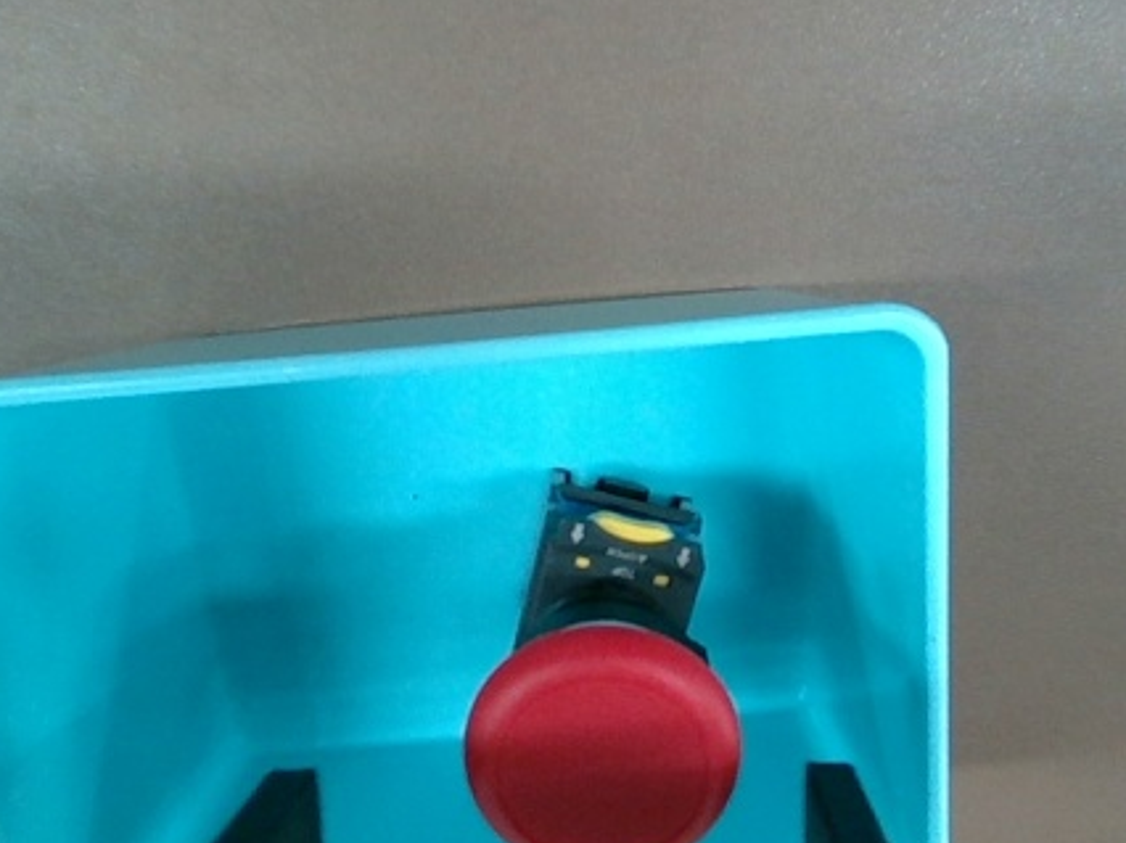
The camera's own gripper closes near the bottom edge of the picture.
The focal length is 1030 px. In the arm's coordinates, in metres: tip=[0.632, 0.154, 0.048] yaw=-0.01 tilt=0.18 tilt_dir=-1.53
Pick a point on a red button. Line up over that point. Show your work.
Red button: pixel (601, 757)
Going straight down, the gripper lands at: (565, 805)
Error right in the image ≈ 0.007 m
Error up in the image ≈ 0.023 m
Image right, in the arm's axes = (cos(yaw), sin(yaw)) = (cos(-0.01), sin(-0.01)) = (1.000, -0.010)
Image up, in the arm's axes = (-sin(yaw), cos(yaw)) = (0.010, 1.000)
Move = error right × image right + error up × image up = 0.007 × (1.000, -0.010) + 0.023 × (0.010, 1.000) = (0.007, 0.023) m
Goal = tip + move = (0.632, 0.154) + (0.007, 0.023) = (0.639, 0.177) m
Length of the move = √(0.007² + 0.023²) = 0.024 m
Lined up before the move (within 0.02 m)? 0.024 ≥ 0.02, so no
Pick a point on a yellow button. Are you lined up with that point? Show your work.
Yellow button: pixel (625, 527)
Going straight down, the gripper lands at: (565, 805)
Error right in the image ≈ 0.011 m
Error up in the image ≈ 0.041 m
Image right, in the arm's axes = (cos(yaw), sin(yaw)) = (cos(-0.01), sin(-0.01)) = (1.000, -0.010)
Image up, in the arm's axes = (-sin(yaw), cos(yaw)) = (0.010, 1.000)
Move = error right × image right + error up × image up = 0.011 × (1.000, -0.010) + 0.041 × (0.010, 1.000) = (0.011, 0.041) m
Goal = tip + move = (0.632, 0.154) + (0.011, 0.041) = (0.643, 0.195) m
Length of the move = √(0.011² + 0.041²) = 0.042 m
Lined up (within 0.02 m)? 0.042 ≥ 0.02, so no
